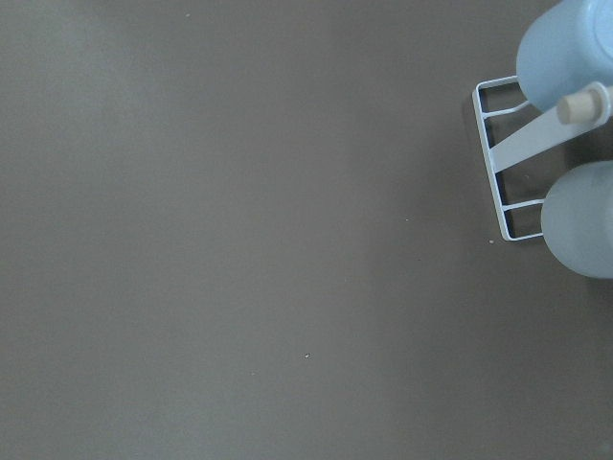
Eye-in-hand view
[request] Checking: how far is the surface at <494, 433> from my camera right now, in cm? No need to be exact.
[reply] 37
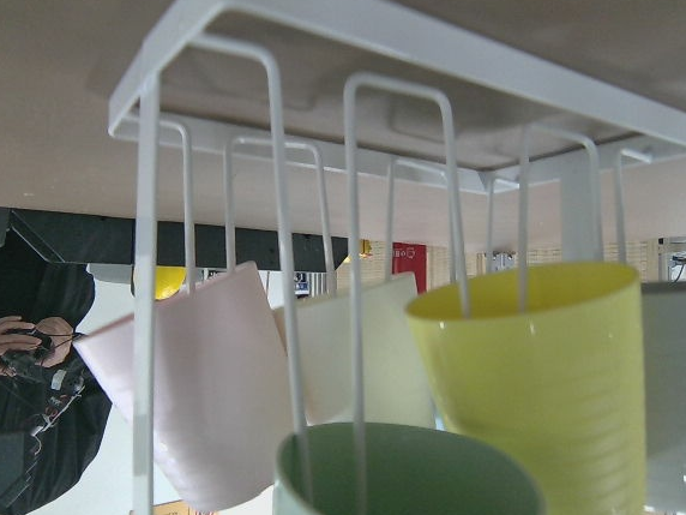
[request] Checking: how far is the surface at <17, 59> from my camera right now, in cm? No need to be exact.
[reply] 19
